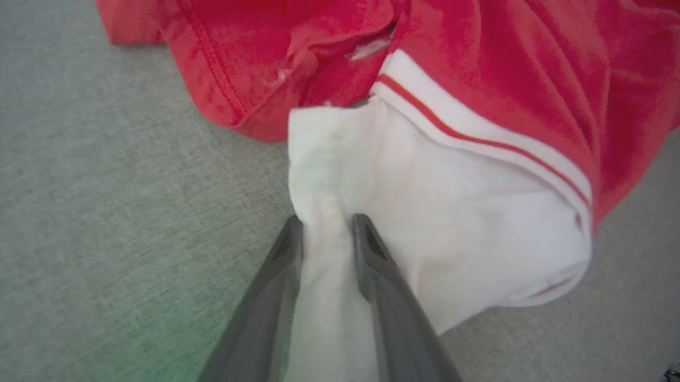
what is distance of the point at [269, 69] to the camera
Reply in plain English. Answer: The estimated depth of the point at [269, 69] from the camera is 0.110 meters.
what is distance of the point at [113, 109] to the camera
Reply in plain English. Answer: The estimated depth of the point at [113, 109] from the camera is 0.098 meters.
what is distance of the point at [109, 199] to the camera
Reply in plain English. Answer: The estimated depth of the point at [109, 199] from the camera is 0.089 meters.
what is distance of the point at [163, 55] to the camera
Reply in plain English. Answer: The estimated depth of the point at [163, 55] from the camera is 0.107 meters.
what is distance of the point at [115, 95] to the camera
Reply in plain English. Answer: The estimated depth of the point at [115, 95] from the camera is 0.099 meters.
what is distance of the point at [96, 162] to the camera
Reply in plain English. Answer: The estimated depth of the point at [96, 162] from the camera is 0.092 meters.
